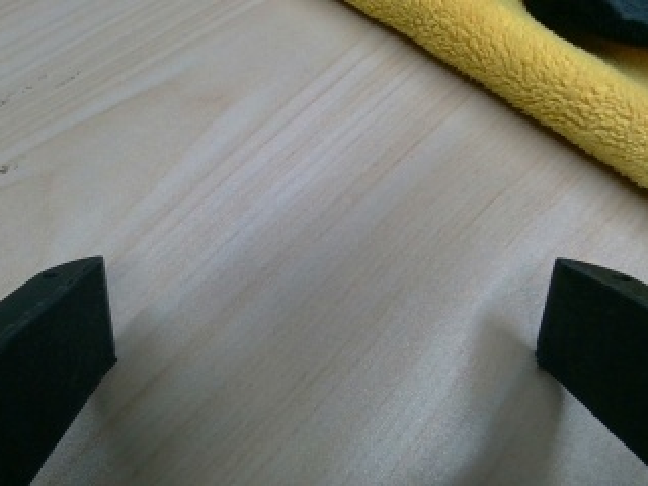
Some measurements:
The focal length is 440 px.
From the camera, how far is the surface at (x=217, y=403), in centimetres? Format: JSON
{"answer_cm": 9.0}

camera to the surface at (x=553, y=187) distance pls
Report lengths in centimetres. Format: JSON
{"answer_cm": 12.2}

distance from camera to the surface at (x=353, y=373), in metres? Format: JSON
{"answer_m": 0.095}

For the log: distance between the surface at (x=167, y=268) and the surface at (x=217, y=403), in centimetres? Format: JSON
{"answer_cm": 3.4}

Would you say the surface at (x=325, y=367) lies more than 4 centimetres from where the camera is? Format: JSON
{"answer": true}

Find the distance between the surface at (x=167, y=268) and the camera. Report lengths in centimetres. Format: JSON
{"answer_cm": 10.2}

